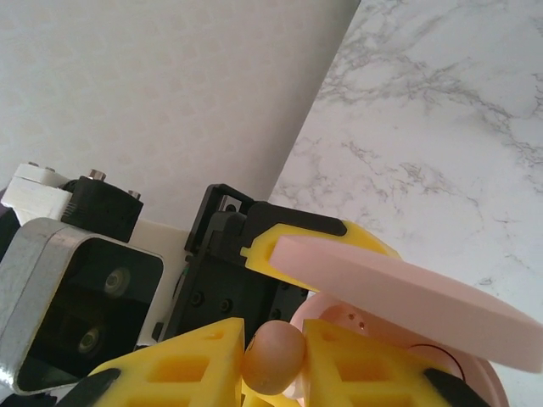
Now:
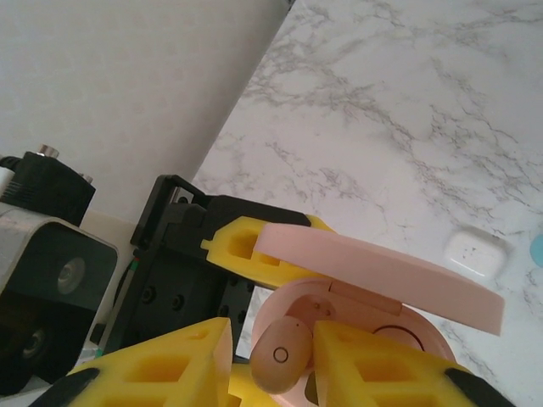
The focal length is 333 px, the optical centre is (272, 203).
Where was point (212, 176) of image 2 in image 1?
[292, 183]
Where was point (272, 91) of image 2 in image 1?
[346, 89]
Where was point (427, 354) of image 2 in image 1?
on the gripper
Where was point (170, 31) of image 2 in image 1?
[242, 48]
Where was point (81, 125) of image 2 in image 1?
[171, 145]
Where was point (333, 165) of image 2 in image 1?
[414, 159]
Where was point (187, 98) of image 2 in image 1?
[264, 109]
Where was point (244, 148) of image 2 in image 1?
[321, 151]
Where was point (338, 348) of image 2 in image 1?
on the gripper
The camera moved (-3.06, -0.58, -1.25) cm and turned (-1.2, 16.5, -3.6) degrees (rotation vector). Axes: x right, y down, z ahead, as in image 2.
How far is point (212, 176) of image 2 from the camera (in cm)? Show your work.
Match in image 1: (292, 183)
Lens distortion: small
With the camera's turn undone = (292, 183) rotated by (1.2, -16.5, 3.6) degrees = (196, 174)
Parallax in x = 196 − 212 = -16 px
Pixels from centre = 196 − 272 = -76 px
Depth = (focal length × move right − pixels from centre × move ahead) ÷ parallax = (333 × (-3.06) − (-76) × (-1.25)) ÷ (-16) = (-1018.98 − 95) ÷ (-16) = -1113.98 ÷ (-16) = 69.6 cm
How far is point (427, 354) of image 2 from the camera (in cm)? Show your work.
Match in image 1: it moves with the camera, so can't triangulate
Depth ≈ 6.8 cm
